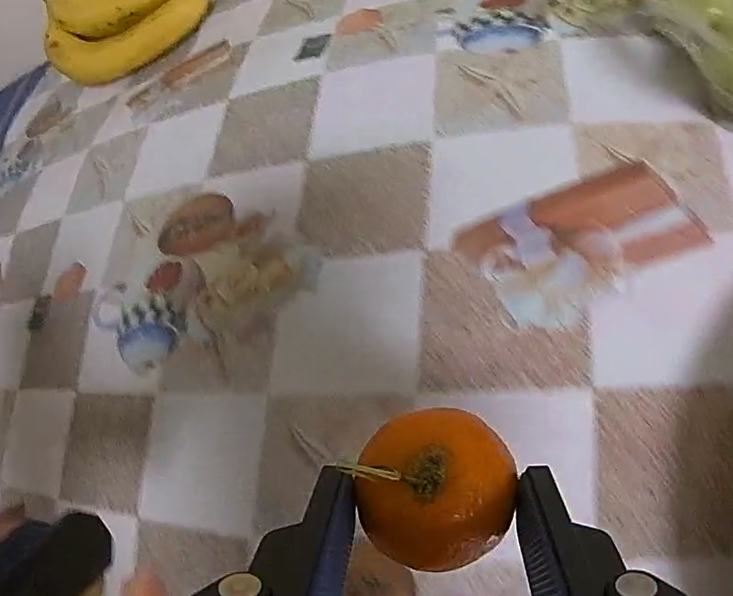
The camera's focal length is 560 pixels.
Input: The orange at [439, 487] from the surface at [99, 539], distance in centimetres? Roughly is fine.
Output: 10
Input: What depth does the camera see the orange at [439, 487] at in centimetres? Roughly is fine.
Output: 10
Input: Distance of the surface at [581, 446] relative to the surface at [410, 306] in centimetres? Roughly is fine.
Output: 9
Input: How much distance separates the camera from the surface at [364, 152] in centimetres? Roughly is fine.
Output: 27
